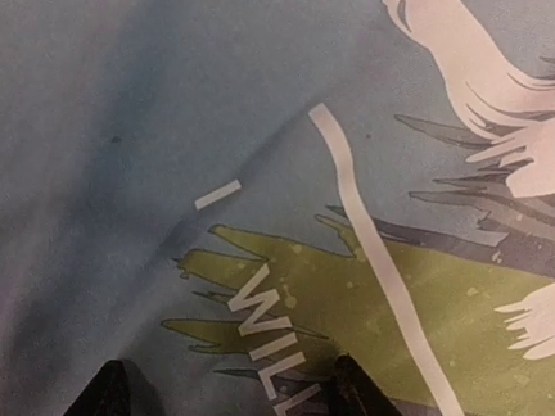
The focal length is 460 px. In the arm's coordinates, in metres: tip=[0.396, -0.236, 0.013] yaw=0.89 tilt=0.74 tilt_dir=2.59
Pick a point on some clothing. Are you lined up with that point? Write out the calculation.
Clothing: at (377, 37)
Going straight down, the gripper lands at: (227, 378)
Offset right in the picture ≈ 0.041 m
Offset up in the picture ≈ 0.082 m
Picture right, in the arm's axes = (cos(yaw), sin(yaw)) = (cos(0.89), sin(0.89)) = (0.629, 0.777)
Picture up, in the arm's axes = (-sin(yaw), cos(yaw)) = (-0.777, 0.629)
Move = offset right × picture right + offset up × picture up = 0.041 × (0.629, 0.777) + 0.082 × (-0.777, 0.629) = (-0.038, 0.083) m
Target = tip + move = (0.396, -0.236) + (-0.038, 0.083) = (0.358, -0.153) m
Length of the move = √((-0.038)² + 0.083²) = 0.091 m
Lined up (within 0.02 m)? 0.091 ≥ 0.02, so no
